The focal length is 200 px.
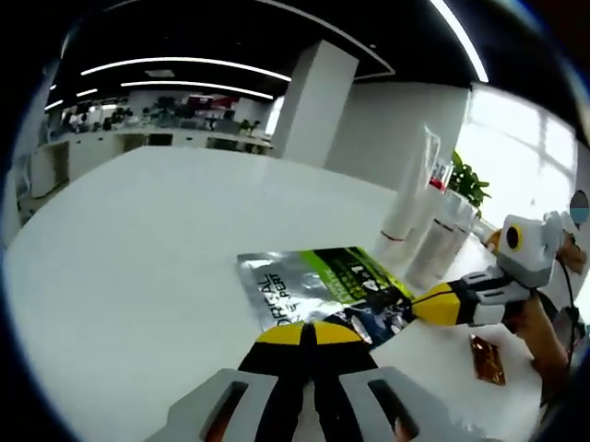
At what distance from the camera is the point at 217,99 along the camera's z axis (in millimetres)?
3976

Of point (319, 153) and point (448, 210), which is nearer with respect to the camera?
point (448, 210)

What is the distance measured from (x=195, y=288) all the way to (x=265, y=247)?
88 mm

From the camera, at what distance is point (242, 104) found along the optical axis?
4.539m

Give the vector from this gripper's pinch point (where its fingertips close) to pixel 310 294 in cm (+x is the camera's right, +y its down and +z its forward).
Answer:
(0.7, -0.2, 2.6)

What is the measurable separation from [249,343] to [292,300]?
5.0 centimetres

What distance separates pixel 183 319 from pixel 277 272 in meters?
0.088

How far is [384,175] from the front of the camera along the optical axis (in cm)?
271.0

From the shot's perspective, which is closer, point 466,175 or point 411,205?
point 411,205

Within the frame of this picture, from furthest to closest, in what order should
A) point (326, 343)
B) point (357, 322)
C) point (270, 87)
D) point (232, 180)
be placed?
point (270, 87), point (232, 180), point (357, 322), point (326, 343)

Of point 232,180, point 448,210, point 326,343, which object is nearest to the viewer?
point 326,343

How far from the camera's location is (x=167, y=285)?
4.38 inches

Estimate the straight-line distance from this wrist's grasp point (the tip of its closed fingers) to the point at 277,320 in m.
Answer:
0.017

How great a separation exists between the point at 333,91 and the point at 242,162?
2.566 metres

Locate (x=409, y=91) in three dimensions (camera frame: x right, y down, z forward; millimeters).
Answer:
(1662, -2230, 2141)

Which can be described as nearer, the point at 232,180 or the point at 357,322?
the point at 357,322

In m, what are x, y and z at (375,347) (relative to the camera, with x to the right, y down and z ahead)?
(0.051, 0.083, 0.117)

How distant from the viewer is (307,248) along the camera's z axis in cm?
21.7

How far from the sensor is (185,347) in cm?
8.0

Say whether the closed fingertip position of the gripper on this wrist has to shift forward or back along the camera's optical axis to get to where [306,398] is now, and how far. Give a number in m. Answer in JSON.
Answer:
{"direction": "back", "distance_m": 0.050}

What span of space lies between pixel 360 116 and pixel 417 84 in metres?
1.295

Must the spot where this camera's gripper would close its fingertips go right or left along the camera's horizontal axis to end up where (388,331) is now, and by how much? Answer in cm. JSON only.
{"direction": "right", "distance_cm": 7.1}

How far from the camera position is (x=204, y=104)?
351.4cm

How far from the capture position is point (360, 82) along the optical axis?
117.66 inches

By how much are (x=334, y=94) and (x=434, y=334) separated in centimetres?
305.2

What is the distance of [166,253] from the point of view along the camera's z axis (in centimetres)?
13.7

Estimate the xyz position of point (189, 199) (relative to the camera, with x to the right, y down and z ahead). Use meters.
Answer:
(-0.163, -0.048, 0.241)
